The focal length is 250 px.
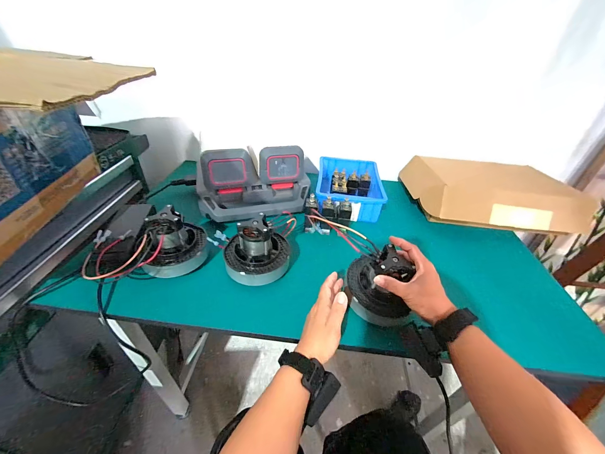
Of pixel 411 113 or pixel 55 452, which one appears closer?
pixel 55 452

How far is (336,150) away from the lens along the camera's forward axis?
44.23 inches

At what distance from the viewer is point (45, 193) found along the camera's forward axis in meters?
0.392

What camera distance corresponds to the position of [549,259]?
3.350ft

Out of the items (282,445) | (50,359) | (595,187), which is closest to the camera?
(282,445)

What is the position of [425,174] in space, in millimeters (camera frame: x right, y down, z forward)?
(343, -146, 711)

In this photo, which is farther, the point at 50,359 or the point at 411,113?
the point at 411,113

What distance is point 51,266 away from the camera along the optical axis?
1.696ft

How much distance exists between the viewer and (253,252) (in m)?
0.480

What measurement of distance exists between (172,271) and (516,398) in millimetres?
524

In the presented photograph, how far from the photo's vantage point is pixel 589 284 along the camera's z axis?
1031 mm

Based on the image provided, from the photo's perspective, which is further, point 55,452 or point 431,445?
point 431,445

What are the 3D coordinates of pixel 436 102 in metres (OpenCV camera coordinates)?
(0.508, -0.472, 0.961)

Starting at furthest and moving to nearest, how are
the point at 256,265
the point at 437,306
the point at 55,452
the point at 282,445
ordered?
the point at 55,452
the point at 256,265
the point at 437,306
the point at 282,445

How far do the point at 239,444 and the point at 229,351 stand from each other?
2.998ft

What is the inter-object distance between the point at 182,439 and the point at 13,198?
93.0 centimetres

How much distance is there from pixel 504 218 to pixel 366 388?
0.823 meters

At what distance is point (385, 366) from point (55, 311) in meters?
1.103

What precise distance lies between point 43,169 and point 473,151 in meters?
1.209

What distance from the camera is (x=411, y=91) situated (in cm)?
98.2

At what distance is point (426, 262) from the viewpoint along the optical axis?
39.0cm

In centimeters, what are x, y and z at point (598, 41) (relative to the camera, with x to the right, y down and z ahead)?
(78.1, -48.7, 67.0)

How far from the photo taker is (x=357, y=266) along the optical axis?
477 millimetres
